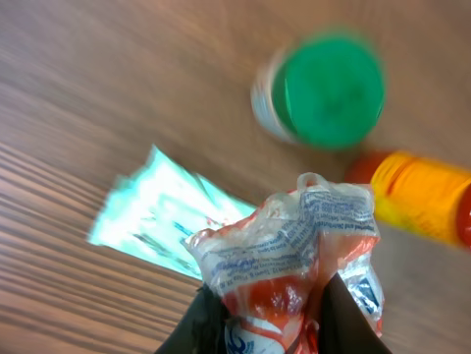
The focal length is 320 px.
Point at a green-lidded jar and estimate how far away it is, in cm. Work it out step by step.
Pixel: (319, 88)
Endpoints: (318, 36), (318, 147)
Size in pixels = 147 − 36 = 111 px
Actual size ≈ 6.3 cm
Distance = focal length × actual size ÷ size in pixels = 320 × 6.3 ÷ 111 = 18.2 cm
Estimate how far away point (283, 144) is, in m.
0.268
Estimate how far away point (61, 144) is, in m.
0.218
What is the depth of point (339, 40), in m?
0.182
